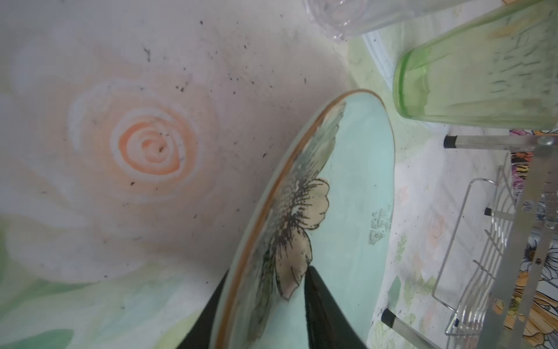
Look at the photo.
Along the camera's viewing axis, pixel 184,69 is 3.7in out.
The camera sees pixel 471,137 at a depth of 9.7in.
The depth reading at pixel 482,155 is 14.2in.
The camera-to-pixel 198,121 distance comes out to 4.0in.
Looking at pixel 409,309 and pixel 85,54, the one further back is pixel 409,309.
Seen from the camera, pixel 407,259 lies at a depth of 10.0in.
